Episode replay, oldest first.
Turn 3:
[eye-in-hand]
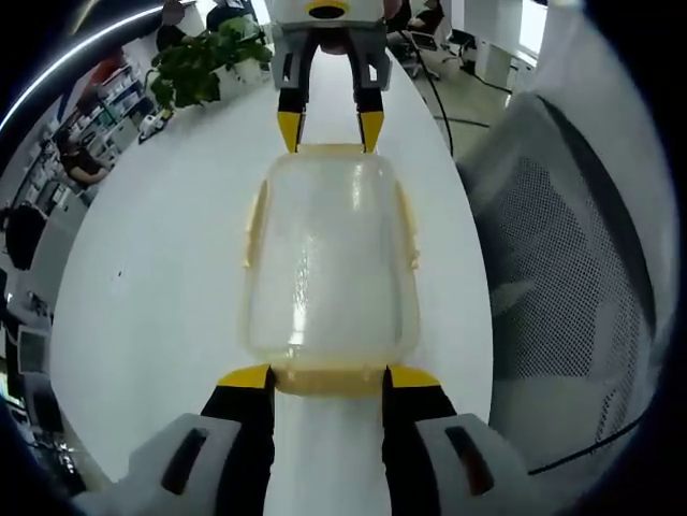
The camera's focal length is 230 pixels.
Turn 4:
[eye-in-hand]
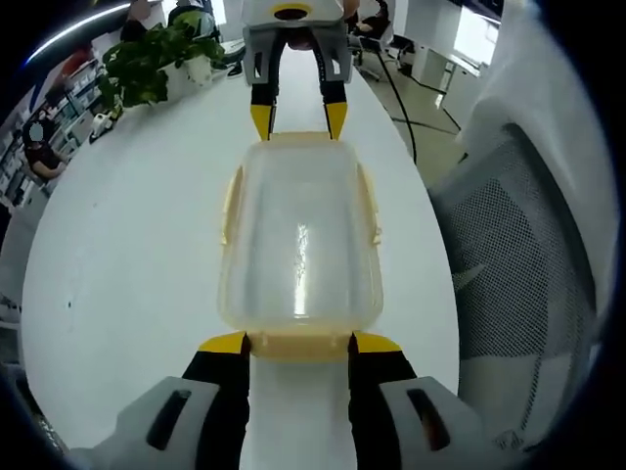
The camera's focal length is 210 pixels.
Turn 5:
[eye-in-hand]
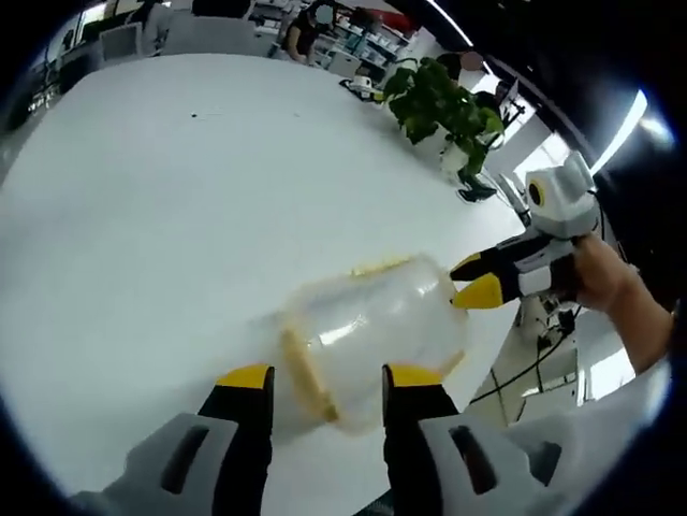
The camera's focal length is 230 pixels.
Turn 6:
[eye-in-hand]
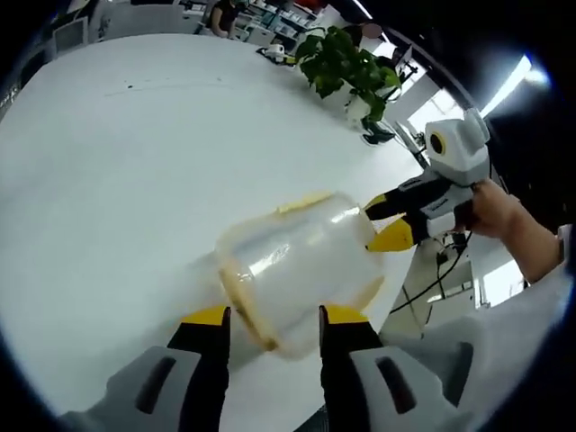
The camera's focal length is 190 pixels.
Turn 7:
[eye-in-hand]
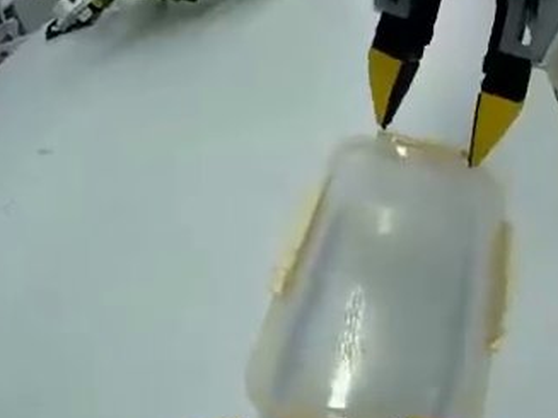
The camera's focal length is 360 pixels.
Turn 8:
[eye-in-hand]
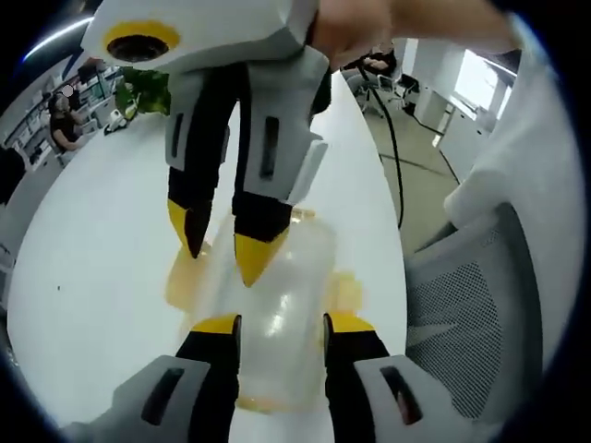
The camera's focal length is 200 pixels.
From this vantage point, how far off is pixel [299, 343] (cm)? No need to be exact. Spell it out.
Eighteen centimetres.

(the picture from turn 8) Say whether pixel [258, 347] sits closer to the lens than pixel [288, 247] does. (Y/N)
Y.

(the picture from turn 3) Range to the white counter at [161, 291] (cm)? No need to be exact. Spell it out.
Twenty-six centimetres.

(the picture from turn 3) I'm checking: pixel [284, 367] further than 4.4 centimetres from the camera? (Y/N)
Y.

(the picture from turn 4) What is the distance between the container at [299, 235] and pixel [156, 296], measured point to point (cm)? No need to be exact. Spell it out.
Eighteen centimetres.

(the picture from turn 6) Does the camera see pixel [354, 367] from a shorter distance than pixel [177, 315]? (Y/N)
Y.

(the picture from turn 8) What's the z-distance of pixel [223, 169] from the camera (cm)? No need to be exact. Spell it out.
Thirty-three centimetres.

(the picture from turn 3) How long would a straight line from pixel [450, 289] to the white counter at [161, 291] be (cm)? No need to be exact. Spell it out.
Thirty-eight centimetres.

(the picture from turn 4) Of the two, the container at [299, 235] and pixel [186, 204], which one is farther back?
Pixel [186, 204].

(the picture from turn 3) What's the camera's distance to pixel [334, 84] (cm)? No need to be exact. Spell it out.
Forty-six centimetres.

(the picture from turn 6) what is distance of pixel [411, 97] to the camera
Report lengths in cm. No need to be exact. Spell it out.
Three hundred thirty-three centimetres.

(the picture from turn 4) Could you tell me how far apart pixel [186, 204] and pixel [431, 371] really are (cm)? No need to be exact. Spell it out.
Thirty-six centimetres.

